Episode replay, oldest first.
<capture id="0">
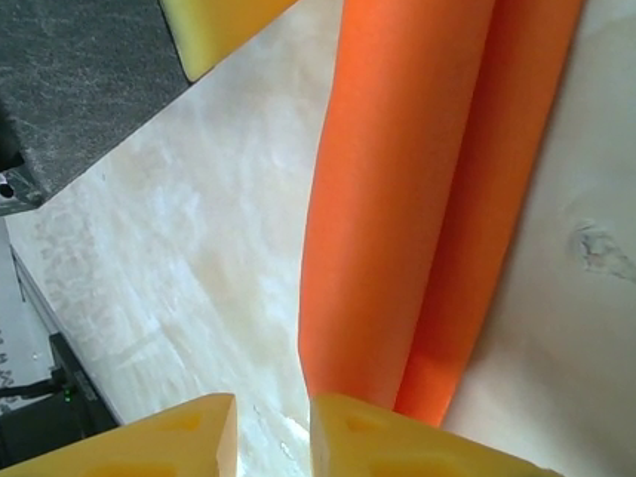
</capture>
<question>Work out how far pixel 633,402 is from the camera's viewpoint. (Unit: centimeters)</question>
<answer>Maybe 8.3 cm.</answer>
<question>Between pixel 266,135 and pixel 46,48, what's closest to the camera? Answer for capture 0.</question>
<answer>Closer: pixel 46,48</answer>
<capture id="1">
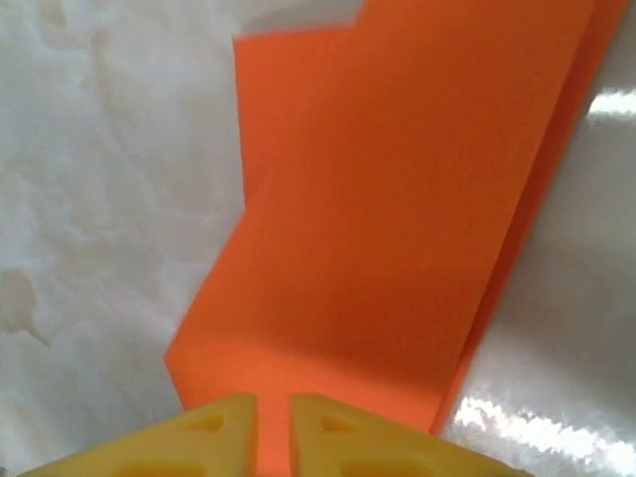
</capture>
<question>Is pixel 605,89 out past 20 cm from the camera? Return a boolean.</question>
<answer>false</answer>
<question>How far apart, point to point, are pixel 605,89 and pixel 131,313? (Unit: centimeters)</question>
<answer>Just about 13.4 cm.</answer>
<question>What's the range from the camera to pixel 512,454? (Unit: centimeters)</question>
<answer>It's about 11.4 cm away.</answer>
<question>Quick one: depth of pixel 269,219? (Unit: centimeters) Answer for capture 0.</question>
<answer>Roughly 14.9 cm.</answer>
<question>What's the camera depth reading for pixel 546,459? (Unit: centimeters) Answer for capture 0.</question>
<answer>I'd say 9.8 cm.</answer>
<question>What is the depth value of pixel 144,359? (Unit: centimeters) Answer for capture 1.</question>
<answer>Approximately 17.1 cm.</answer>
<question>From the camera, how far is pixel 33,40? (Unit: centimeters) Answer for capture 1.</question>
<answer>I'd say 16.5 cm.</answer>
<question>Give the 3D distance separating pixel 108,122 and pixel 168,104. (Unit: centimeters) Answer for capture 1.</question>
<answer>I'd say 2.5 cm.</answer>
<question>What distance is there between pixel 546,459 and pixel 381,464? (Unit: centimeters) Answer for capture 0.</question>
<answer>Approximately 4.0 cm.</answer>
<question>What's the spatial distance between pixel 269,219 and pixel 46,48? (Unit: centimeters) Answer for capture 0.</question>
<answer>About 8.2 cm, straight-line.</answer>
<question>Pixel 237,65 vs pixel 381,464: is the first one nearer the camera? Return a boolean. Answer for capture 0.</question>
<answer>false</answer>
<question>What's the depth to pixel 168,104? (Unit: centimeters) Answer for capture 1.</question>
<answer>Roughly 14.0 cm.</answer>
